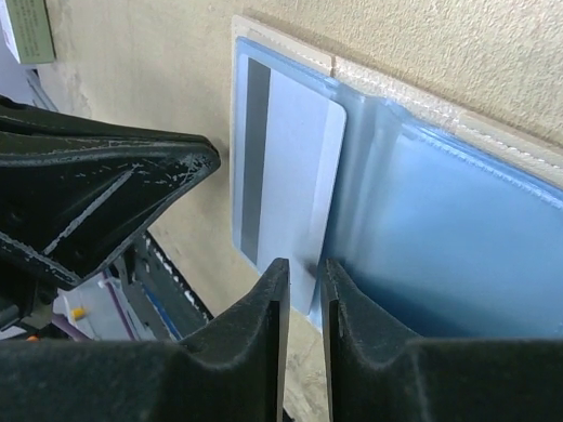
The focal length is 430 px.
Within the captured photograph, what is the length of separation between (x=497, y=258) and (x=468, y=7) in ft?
0.186

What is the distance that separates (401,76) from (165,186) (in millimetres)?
114

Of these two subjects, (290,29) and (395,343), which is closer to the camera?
(395,343)

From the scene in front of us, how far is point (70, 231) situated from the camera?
0.176m

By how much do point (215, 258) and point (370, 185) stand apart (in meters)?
0.142

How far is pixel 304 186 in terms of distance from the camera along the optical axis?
15.0cm

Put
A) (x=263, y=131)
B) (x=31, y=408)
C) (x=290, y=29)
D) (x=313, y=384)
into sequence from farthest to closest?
(x=313, y=384) → (x=263, y=131) → (x=290, y=29) → (x=31, y=408)

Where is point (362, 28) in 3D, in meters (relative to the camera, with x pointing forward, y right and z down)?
(0.115, 0.022, -0.049)

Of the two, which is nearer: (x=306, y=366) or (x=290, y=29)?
(x=290, y=29)

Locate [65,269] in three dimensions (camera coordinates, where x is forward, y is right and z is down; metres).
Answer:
(0.180, -0.089, 0.024)

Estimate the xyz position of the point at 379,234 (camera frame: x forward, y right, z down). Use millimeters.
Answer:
(127, 30, 7)

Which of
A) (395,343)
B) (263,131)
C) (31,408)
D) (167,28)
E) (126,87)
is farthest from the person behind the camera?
(126,87)

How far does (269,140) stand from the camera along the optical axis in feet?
0.527

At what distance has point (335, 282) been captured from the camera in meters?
0.115

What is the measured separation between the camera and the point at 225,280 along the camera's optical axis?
24.4 cm

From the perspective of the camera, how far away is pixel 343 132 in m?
0.127

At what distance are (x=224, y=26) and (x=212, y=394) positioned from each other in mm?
157

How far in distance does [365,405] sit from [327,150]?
94 millimetres

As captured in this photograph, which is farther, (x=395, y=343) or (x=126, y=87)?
(x=126, y=87)

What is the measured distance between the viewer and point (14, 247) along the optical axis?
164 mm

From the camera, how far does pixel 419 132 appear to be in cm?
10.4

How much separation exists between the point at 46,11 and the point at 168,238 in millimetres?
289

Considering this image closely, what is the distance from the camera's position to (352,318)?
8.9cm
